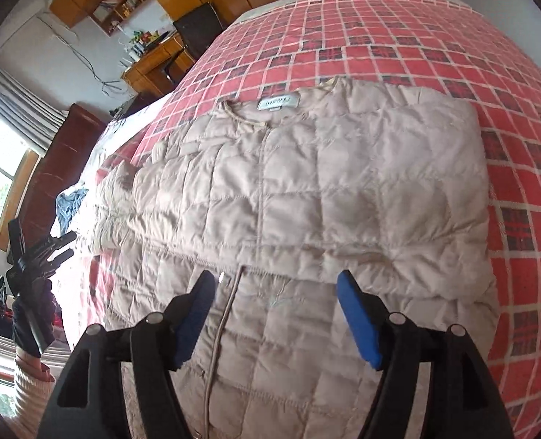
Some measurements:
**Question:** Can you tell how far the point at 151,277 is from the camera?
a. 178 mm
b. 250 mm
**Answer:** b. 250 mm

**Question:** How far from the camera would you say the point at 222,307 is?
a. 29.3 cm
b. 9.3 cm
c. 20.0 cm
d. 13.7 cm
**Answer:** c. 20.0 cm

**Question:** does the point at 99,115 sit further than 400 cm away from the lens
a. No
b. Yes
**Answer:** a. No

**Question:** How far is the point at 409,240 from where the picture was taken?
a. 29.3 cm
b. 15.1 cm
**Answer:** b. 15.1 cm

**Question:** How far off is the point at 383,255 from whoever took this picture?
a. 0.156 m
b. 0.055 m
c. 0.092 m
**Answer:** a. 0.156 m

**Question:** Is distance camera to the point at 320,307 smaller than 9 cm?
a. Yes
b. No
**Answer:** b. No

